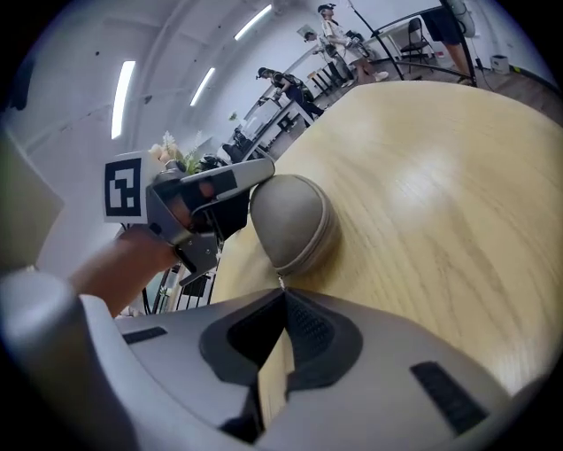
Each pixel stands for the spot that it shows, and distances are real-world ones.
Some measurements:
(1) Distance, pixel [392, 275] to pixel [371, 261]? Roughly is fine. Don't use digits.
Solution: Two centimetres
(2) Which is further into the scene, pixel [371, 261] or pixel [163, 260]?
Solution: Pixel [163, 260]
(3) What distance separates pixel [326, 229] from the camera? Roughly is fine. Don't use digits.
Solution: Ten centimetres
